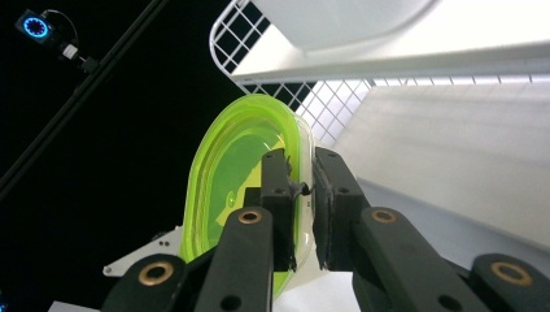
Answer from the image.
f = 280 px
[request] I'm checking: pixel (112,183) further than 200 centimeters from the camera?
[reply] no
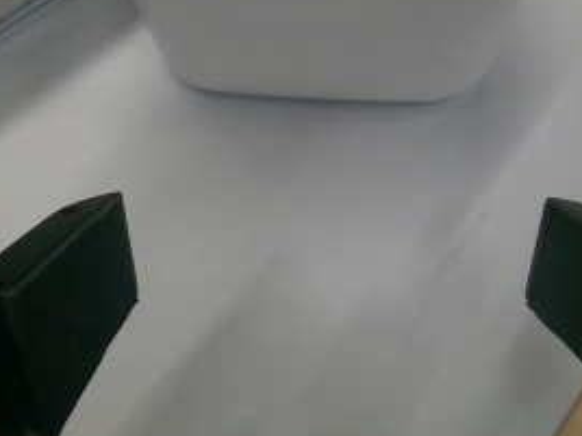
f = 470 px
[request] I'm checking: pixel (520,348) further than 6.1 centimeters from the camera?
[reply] yes
